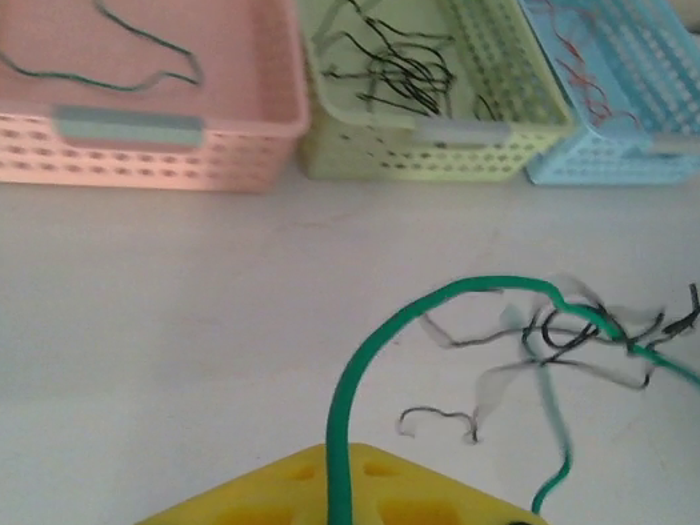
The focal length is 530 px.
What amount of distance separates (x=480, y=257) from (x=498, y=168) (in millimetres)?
81

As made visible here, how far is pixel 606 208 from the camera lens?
20.09 inches

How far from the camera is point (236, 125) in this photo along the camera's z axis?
309 millimetres

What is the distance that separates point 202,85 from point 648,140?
0.365 m

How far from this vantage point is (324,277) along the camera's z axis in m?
0.375

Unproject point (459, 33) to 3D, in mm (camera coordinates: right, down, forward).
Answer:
(111, -233, 542)

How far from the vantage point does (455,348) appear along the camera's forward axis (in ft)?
1.253

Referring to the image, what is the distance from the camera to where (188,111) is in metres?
0.401

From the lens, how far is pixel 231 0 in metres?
0.474

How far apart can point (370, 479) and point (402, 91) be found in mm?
458

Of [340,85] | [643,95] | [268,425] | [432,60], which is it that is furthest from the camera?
[643,95]

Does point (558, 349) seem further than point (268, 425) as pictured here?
Yes

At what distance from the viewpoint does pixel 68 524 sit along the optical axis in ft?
0.844

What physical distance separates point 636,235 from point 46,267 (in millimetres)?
499

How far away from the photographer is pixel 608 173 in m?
0.496

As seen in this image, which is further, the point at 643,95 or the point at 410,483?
the point at 643,95

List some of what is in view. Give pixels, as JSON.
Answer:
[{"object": "green cable", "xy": [352, 367]}]

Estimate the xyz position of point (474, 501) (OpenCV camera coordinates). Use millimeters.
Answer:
(16, 32, 69)
